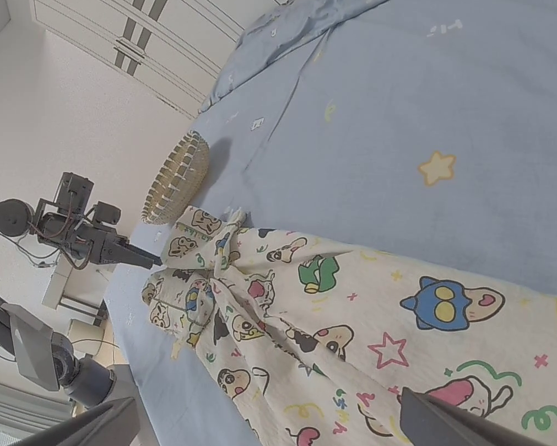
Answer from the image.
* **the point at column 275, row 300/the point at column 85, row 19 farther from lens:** the point at column 85, row 19
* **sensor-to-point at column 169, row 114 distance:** 311.4cm
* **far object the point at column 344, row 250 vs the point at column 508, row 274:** the point at column 344, row 250
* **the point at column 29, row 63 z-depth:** 226.2cm
